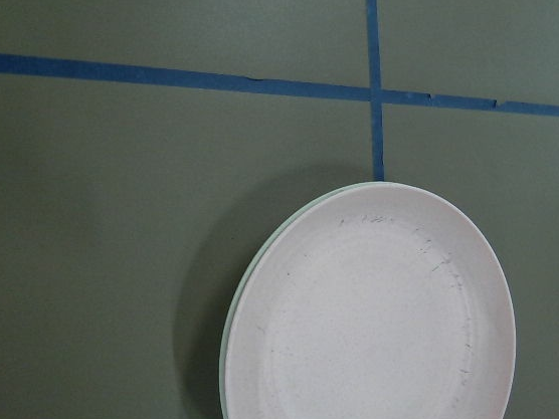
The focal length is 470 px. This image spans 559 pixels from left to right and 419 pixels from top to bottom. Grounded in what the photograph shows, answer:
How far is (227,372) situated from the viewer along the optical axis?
0.871 ft

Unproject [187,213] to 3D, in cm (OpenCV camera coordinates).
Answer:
(-5.6, 0.2, 28.6)

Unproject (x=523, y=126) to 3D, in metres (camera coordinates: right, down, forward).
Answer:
(0.218, -0.075, 0.413)

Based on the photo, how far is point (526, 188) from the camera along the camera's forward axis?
0.414 metres

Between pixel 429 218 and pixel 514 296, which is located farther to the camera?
pixel 514 296

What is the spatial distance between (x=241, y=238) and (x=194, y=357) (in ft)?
0.256

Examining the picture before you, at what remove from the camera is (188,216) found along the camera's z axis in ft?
0.940

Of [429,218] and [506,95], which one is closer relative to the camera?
[429,218]

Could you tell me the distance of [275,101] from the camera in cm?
31.2

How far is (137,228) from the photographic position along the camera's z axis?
275 mm

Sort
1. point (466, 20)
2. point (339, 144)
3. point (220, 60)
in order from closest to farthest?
1. point (220, 60)
2. point (339, 144)
3. point (466, 20)

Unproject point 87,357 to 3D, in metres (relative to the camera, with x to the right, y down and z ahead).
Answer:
(-0.106, 0.082, 0.263)

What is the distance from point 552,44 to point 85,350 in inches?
18.19

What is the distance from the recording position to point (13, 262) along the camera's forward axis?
0.816ft

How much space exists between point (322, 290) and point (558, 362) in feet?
0.912

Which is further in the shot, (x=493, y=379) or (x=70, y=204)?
(x=493, y=379)

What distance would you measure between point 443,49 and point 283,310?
245 millimetres

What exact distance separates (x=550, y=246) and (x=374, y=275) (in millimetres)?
210

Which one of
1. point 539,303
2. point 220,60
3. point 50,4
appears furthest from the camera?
point 539,303

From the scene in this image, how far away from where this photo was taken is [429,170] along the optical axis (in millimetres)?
366

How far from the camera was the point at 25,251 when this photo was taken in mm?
251

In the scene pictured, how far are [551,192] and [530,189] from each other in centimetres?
2.9

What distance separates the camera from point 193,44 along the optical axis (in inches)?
11.41
